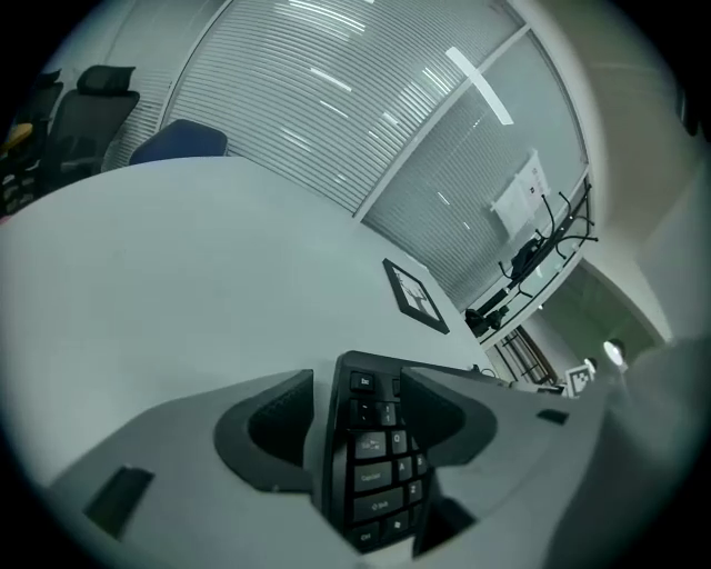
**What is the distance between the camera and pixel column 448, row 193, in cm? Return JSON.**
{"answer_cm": 68.1}

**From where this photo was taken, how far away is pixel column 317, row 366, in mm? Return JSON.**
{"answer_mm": 132}

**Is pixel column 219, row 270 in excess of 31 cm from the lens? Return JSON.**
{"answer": false}

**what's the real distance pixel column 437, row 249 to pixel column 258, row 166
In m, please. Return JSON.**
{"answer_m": 0.928}

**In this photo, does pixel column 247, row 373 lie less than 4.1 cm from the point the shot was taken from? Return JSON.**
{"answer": false}

